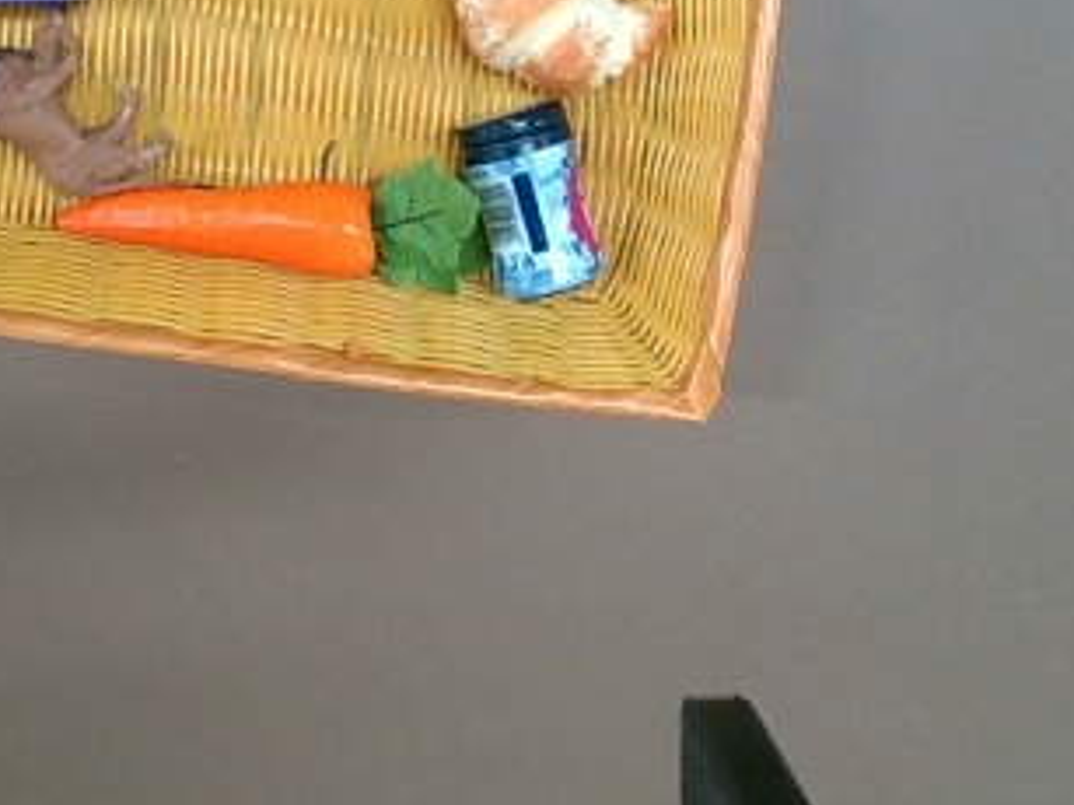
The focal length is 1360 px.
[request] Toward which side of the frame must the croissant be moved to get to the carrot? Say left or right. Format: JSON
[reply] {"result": "left"}
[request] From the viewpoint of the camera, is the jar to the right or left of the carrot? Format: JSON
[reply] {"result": "right"}
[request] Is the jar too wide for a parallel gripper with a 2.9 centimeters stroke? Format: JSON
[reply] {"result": true}
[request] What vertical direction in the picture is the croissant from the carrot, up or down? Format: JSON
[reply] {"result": "up"}
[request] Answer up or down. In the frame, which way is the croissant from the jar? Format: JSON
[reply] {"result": "up"}
